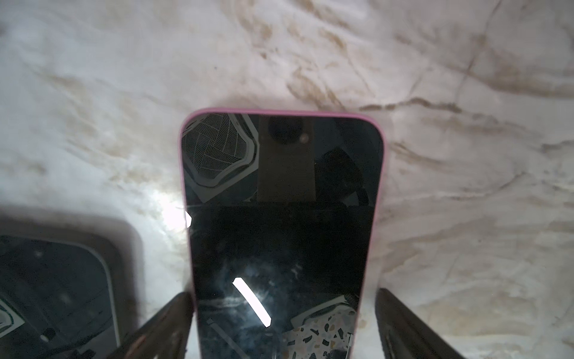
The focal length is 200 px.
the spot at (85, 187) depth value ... 8.1 cm
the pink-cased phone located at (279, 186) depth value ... 7.6 cm
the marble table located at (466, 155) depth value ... 7.9 cm
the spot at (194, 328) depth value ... 9.8 cm
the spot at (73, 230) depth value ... 8.6 cm
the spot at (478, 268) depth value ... 9.1 cm
